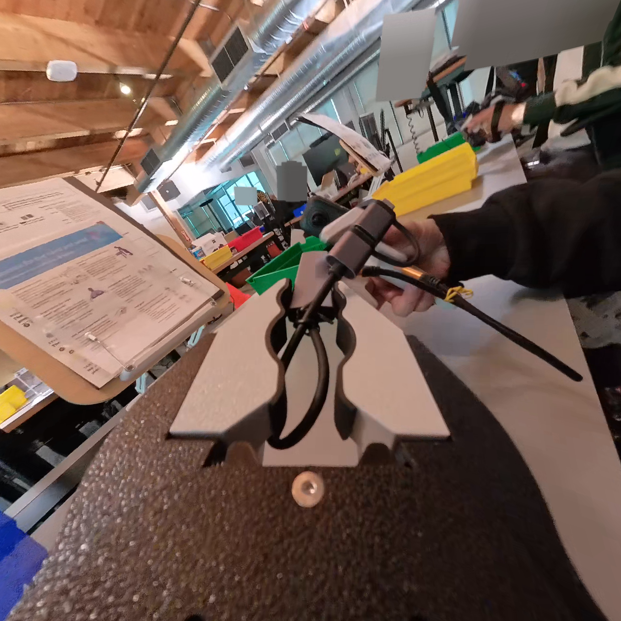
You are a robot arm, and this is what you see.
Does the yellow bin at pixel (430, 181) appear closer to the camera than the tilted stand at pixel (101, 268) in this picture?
no
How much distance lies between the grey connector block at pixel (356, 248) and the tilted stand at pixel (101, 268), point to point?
roughly 55.5 cm
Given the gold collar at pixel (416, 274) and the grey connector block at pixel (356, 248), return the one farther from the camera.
the gold collar
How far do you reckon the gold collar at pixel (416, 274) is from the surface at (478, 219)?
roughly 14.3 cm
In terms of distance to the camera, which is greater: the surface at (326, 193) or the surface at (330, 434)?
the surface at (326, 193)
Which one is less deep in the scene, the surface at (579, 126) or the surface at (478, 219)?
the surface at (478, 219)
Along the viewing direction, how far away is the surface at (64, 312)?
roughly 42.7 cm
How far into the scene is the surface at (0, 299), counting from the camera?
roughly 39.6 cm
